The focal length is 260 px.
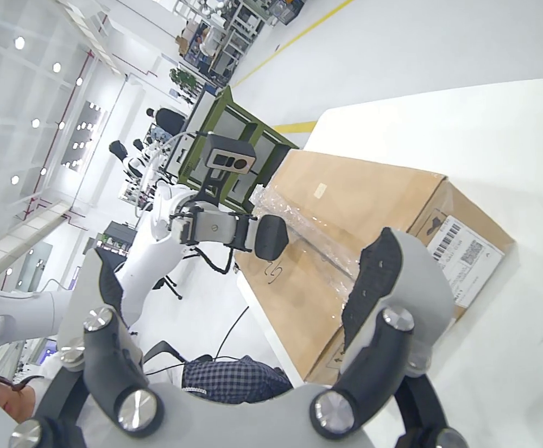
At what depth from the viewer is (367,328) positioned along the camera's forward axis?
7.6 cm

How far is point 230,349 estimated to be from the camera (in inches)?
65.36

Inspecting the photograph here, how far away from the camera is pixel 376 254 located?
0.097 meters

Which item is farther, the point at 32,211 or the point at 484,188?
the point at 32,211

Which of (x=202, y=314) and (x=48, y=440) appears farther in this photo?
(x=202, y=314)

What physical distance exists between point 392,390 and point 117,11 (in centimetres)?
651.5

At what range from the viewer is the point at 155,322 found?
3148 mm

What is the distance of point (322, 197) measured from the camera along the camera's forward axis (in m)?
0.359

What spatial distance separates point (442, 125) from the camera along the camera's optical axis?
1.465 feet

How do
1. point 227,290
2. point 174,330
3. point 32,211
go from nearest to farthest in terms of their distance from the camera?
point 227,290
point 174,330
point 32,211

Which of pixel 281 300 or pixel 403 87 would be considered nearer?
pixel 281 300

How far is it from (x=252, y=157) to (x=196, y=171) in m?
1.607

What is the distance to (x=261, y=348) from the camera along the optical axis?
1.448m

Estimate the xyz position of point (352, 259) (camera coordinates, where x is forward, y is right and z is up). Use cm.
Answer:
(27.7, 8.4, -3.6)

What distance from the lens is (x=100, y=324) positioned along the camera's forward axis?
0.231 feet

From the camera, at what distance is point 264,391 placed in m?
0.884

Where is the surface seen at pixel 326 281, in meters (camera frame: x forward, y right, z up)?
(0.299, 0.062, -0.064)

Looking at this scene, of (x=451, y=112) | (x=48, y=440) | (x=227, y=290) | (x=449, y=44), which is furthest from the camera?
(x=227, y=290)

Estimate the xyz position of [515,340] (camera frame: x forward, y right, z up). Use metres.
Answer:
(0.262, 0.253, -0.120)

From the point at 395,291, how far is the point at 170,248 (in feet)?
1.467

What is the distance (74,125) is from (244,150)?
6819mm

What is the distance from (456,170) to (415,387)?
41.3 cm

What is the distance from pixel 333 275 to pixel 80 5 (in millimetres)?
6577
